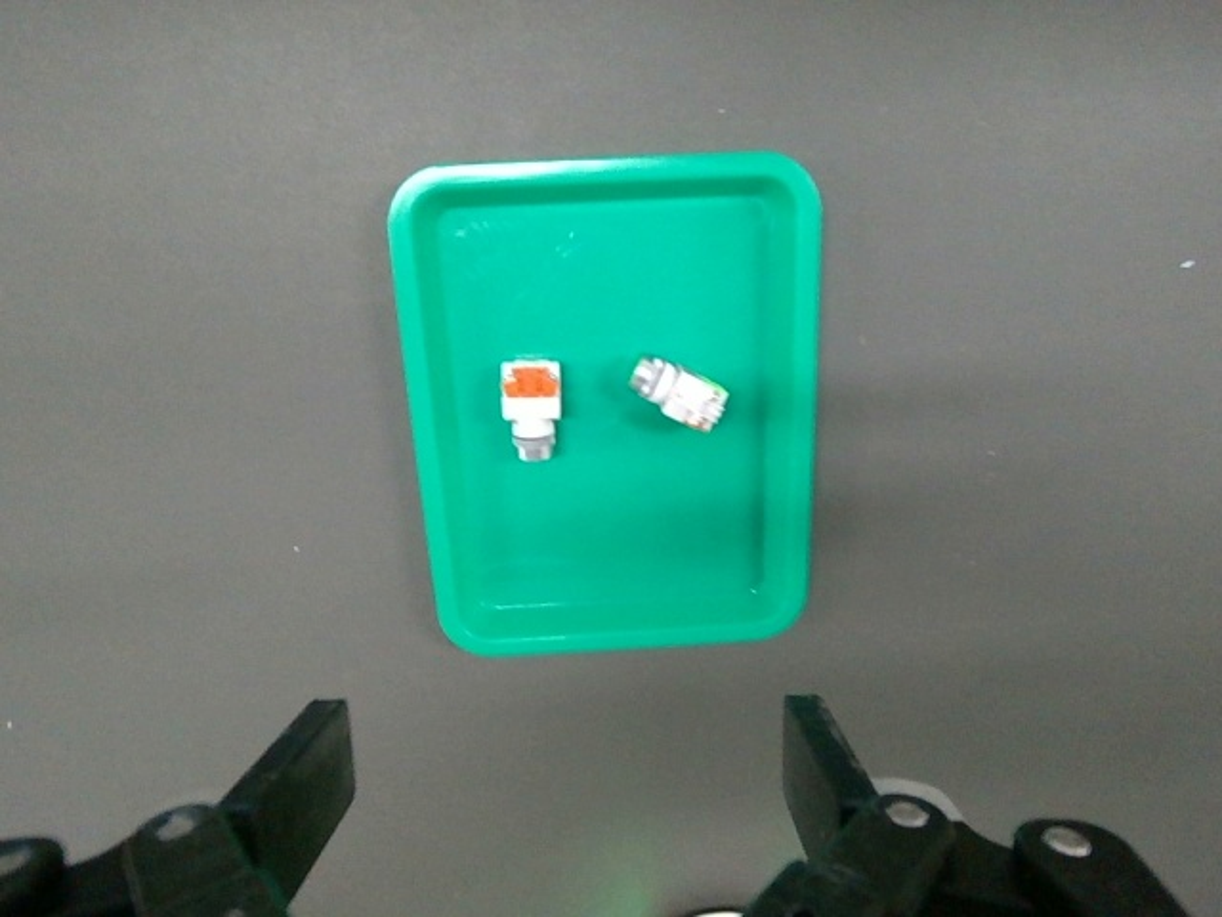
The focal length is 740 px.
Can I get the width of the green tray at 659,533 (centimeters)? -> approx. 26.3 centimeters
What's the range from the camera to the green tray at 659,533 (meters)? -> approx. 0.543 meters
